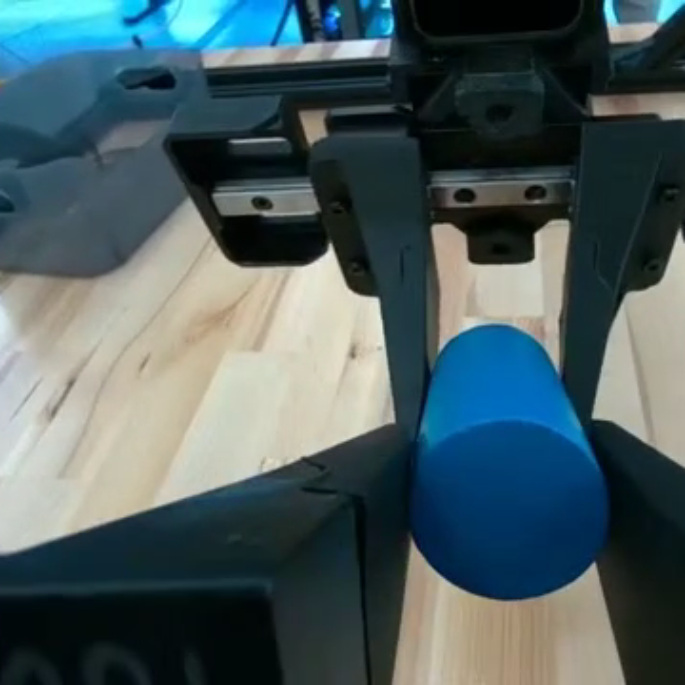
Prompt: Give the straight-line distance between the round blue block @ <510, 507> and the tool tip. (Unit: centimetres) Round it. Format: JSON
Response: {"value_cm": 2}

